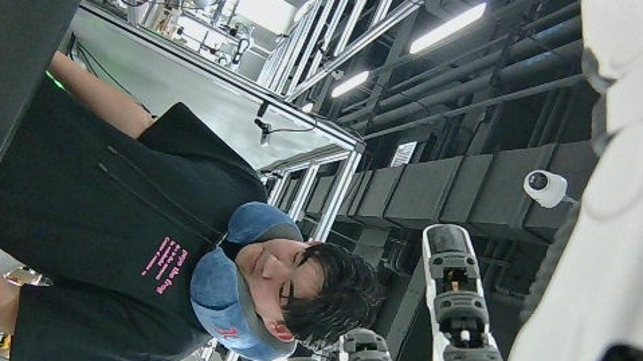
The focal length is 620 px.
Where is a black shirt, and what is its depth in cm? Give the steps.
Location: (113, 215)
Opposite edges: (16, 325), (206, 126)
Size in pixels = √((206 - 16)² + (325 - 126)²) = 275 px
Physical size ≈ 46.7 cm
Distance = focal length × physical size / size in pixels = 620 × 46.7 / 275 = 105.3 cm
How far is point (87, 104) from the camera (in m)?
1.073
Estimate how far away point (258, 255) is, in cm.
101.2
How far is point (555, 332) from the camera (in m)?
0.077
